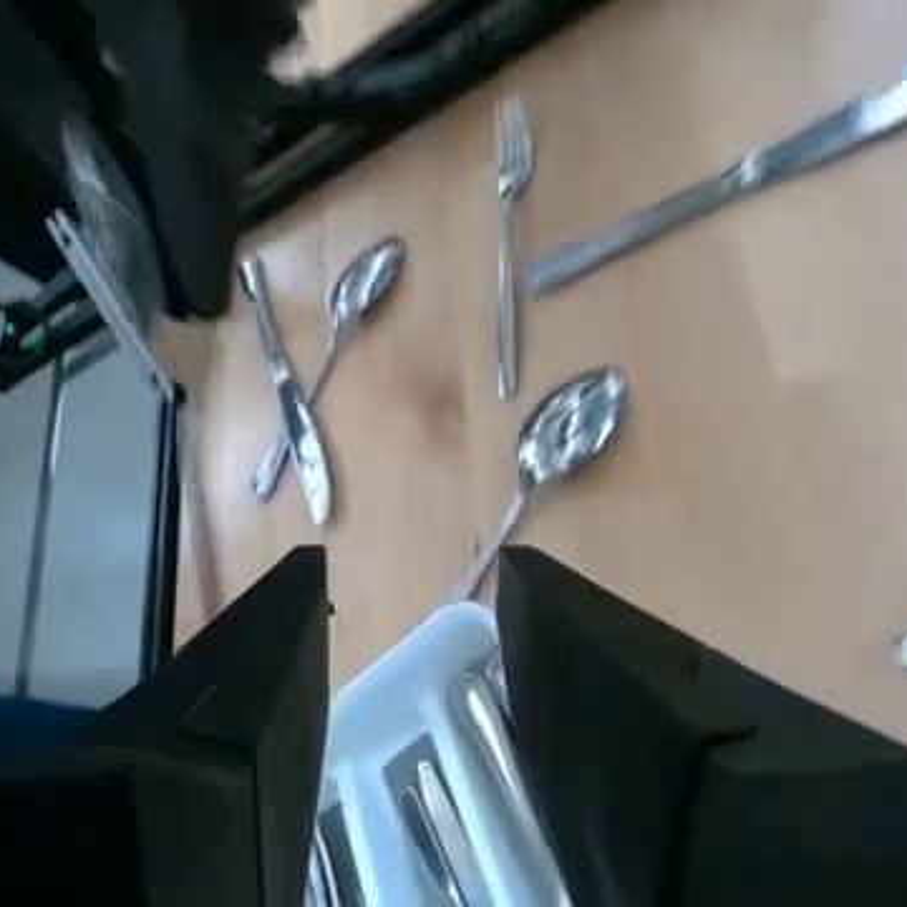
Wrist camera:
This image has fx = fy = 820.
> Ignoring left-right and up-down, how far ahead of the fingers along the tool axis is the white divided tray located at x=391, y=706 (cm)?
Something like 20.5 centimeters.
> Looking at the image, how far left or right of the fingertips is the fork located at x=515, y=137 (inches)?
Something like 3.5 inches to the right.
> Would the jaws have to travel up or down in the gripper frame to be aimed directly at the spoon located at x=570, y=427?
You'd move down.
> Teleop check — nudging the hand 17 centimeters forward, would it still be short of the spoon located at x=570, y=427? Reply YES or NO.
YES
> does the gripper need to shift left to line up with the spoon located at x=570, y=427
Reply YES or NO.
NO
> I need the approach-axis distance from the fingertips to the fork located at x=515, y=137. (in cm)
Roughly 39.1 centimeters ahead of the tips.
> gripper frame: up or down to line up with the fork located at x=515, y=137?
Move up.
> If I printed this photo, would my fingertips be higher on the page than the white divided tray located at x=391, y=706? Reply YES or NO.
YES.
